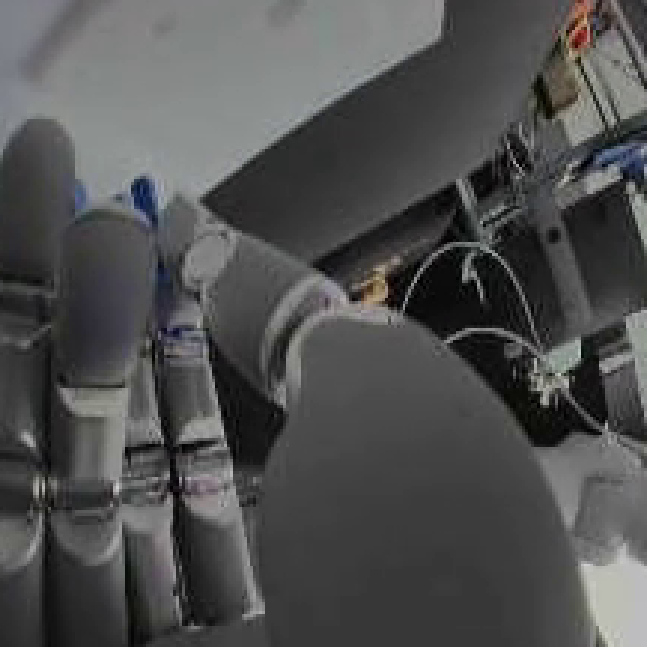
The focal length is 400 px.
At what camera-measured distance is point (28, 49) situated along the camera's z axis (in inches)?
3.77

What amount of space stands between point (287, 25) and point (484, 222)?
3.801ft

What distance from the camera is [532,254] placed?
3.736ft

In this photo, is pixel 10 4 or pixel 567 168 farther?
pixel 567 168

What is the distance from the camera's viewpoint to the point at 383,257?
1.585 m

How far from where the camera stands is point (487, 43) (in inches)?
10.23

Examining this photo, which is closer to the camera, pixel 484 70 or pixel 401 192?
pixel 484 70

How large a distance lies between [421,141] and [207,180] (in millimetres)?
238

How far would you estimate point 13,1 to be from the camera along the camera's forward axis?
0.262 ft

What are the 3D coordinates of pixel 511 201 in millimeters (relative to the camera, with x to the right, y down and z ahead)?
(547, -289, 1106)

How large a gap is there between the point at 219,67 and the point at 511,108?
38.7cm

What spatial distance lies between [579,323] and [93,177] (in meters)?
1.223

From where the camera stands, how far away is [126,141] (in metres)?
0.166

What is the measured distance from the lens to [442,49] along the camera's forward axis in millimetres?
245

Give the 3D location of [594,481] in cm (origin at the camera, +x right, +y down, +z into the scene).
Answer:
(31.9, 13.3, 39.8)

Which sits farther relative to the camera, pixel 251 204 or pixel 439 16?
pixel 251 204

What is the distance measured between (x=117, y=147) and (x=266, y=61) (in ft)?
0.249

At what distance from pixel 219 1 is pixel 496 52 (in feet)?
0.794

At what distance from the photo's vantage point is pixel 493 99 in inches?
14.71

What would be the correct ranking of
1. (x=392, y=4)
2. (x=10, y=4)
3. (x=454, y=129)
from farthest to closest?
1. (x=454, y=129)
2. (x=392, y=4)
3. (x=10, y=4)

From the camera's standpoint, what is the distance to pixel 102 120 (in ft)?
0.475

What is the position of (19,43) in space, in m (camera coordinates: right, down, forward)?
(-0.090, -0.075, 0.092)

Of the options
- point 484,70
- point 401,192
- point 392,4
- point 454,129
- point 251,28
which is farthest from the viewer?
point 401,192
